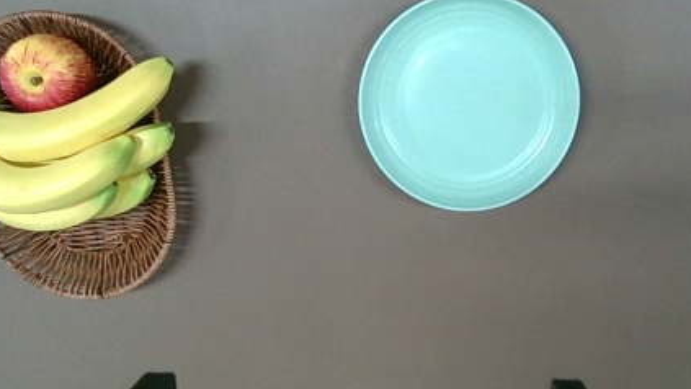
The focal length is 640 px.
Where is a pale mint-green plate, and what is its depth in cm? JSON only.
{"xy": [469, 87], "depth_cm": 58.7}
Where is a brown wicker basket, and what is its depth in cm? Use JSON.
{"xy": [98, 259], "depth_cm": 64.4}
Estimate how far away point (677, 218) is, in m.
0.606
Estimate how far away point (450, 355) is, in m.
0.656
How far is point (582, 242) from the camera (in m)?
0.618
